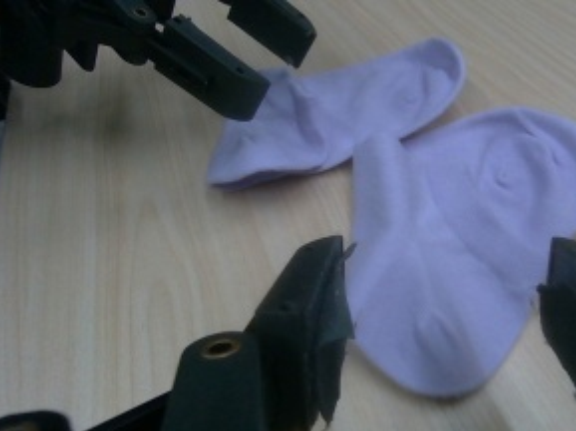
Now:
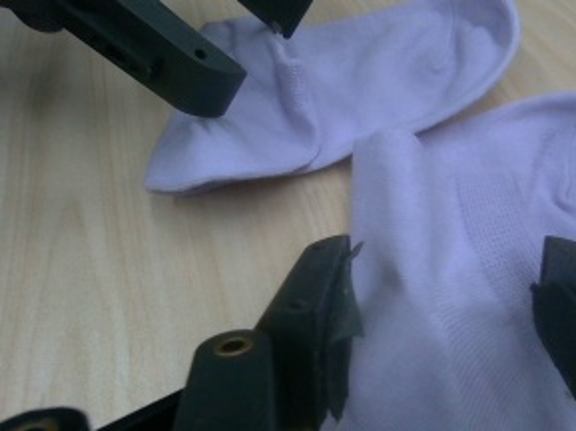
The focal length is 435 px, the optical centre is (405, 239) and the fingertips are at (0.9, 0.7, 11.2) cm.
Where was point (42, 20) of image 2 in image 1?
[136, 55]
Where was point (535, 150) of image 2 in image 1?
[481, 149]
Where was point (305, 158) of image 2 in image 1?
[318, 161]
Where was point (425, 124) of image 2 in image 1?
[404, 133]
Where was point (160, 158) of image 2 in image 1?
[219, 160]
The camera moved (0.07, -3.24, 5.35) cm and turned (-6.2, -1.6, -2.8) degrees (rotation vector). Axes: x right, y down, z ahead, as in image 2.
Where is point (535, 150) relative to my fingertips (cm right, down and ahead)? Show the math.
In image 1: (481, 149)
Lens distortion: small
With the camera's turn undone = (481, 149) rotated by (6.2, 1.6, 2.8) degrees = (502, 102)
Shift in y = 102 - 150 = -48 px
Pixels from centre = 102 - 239 = -137 px
Depth = (focal length · move down - pixels from centre · move ahead) / shift = (435 · (-3.24) - (-137) · 5.35) / (-48) = (-1409.4 - (-732.95)) / (-48) = -676.45 / (-48) = 14.1 cm
Right of the camera = (x - centre x) · depth / focal length = (535 - 405) · 14.1 / 435 = 4.2 cm
Down from the camera = (y - centre y) · depth / focal length = (150 - 239) · 14.1 / 435 = -2.9 cm
From the fingertips = (right, down, depth) - fingertips = (4.2, -2.9, 14.1) - (0.9, 0.7, 11.2) = (3.3, -3.6, 2.9) cm
Between the fingers? no
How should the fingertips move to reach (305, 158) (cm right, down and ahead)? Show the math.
In image 1: (318, 161)
Lens distortion: small
With the camera's turn undone = (318, 161) rotated by (6.2, 1.6, 2.8) degrees = (334, 108)
Shift in y = 108 - 158 = -50 px
Pixels from centre = 108 - 239 = -131 px
Depth = (focal length · move down - pixels from centre · move ahead) / shift = (435 · (-3.24) - (-131) · 5.35) / (-50) = (-1409.4 - (-700.85)) / (-50) = -708.55 / (-50) = 14.2 cm
Right of the camera = (x - centre x) · depth / focal length = (305 - 405) · 14.2 / 435 = -3.3 cm
Down from the camera = (y - centre y) · depth / focal length = (158 - 239) · 14.2 / 435 = -2.6 cm
From the fingertips = (right, down, depth) - fingertips = (-3.3, -2.6, 14.2) - (0.9, 0.7, 11.2) = (-4.2, -3.3, 3.0) cm
Between the fingers? no
